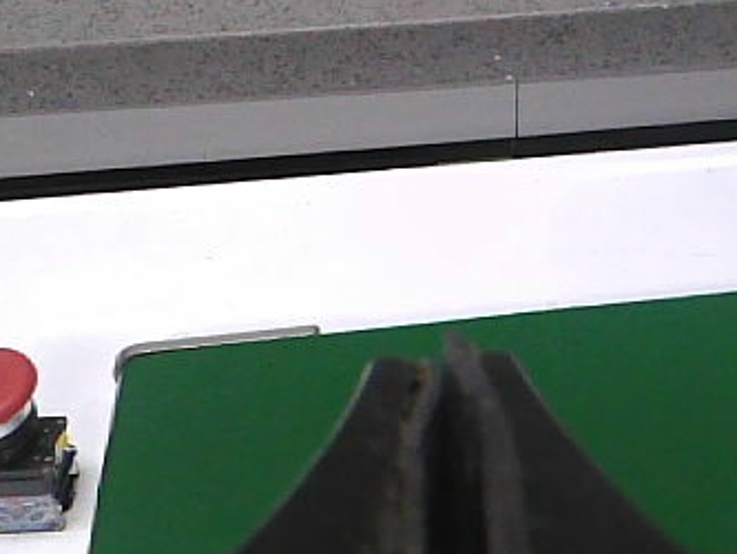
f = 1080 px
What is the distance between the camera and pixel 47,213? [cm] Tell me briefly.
Close to 61.4 cm.
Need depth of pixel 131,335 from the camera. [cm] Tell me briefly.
54.0 cm, roughly.
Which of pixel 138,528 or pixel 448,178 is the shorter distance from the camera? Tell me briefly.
Pixel 138,528.
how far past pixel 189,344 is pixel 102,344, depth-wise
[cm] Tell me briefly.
10.2 cm farther.
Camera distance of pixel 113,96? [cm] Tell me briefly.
The camera is 58.3 cm from pixel 113,96.
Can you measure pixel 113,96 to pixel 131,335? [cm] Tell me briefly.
Around 13.3 cm, point to point.
